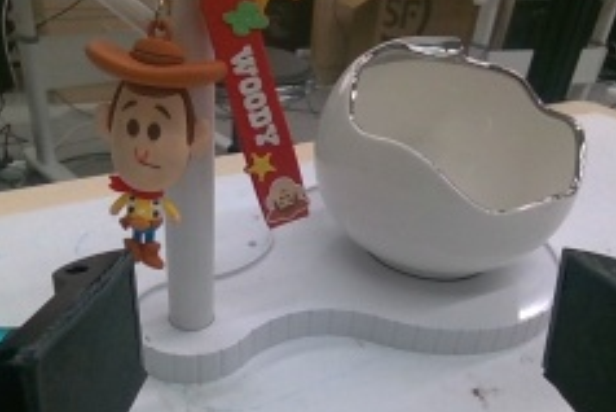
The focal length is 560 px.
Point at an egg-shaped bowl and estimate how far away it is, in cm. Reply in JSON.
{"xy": [451, 148], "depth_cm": 34.3}
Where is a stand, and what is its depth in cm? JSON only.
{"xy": [355, 320], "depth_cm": 27.1}
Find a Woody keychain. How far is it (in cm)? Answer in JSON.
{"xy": [141, 141], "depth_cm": 17.0}
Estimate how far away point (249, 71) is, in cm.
18.4
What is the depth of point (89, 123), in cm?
216.9
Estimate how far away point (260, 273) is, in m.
0.292
